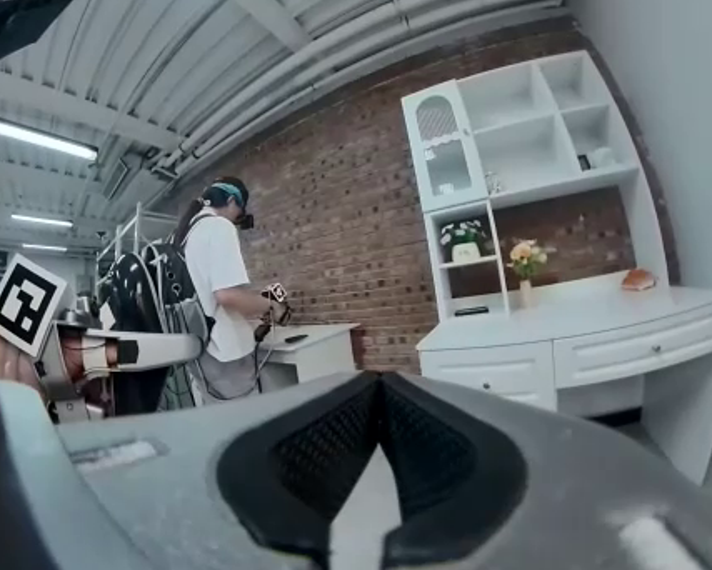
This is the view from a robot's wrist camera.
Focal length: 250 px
range to the point at (289, 264) - 1924 mm
sensor-to-point at (536, 52) distance - 952 mm
the point at (609, 317) z-depth - 559 mm
range to the point at (247, 264) - 2177 mm
the point at (532, 187) depth value - 850 mm
distance camera to the point at (534, 79) - 807 mm
the point at (467, 235) → the point at (609, 317) length - 643 mm
real distance the point at (536, 52) to the point at (247, 264) - 2753 mm
